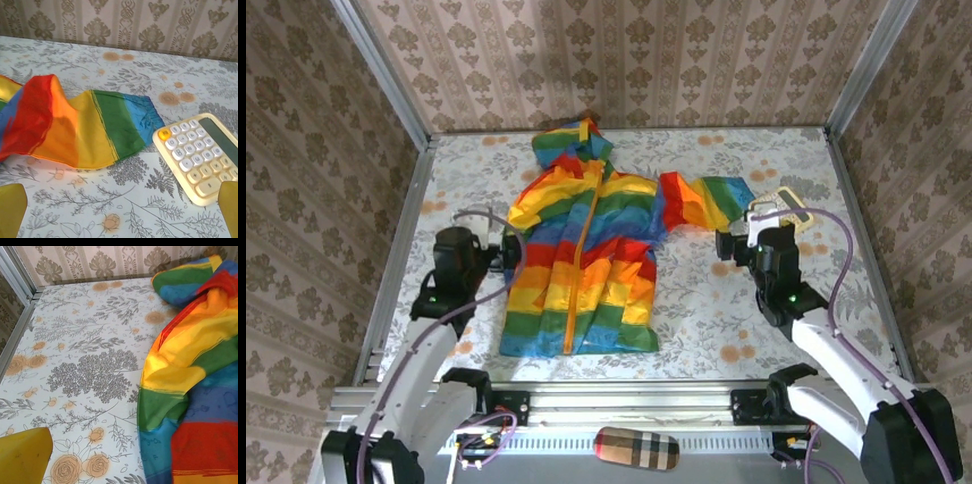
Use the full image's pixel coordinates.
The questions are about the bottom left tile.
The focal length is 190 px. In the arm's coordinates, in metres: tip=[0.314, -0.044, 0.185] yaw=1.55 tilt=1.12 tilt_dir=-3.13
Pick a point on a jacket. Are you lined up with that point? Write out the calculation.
Jacket: pixel (222, 360)
Where the gripper would land if lowered straight down: (157, 483)
Gap right in the image ≈ 0.102 m
Gap up in the image ≈ 0.148 m
Image right, in the arm's axes = (cos(yaw), sin(yaw)) = (cos(1.55), sin(1.55)) = (0.021, 1.000)
Image up, in the arm's axes = (-sin(yaw), cos(yaw)) = (-1.000, 0.021)
Move = gap right × image right + gap up × image up = 0.102 × (0.021, 1.000) + 0.148 × (-1.000, 0.021) = (-0.146, 0.105) m
New position = tip + move = (0.314, -0.044) + (-0.146, 0.105) = (0.168, 0.061) m
Distance to move = √((-0.146)² + 0.105²) = 0.180 m
Lined up (within 0.02 m)? 0.180 ≥ 0.02, so no
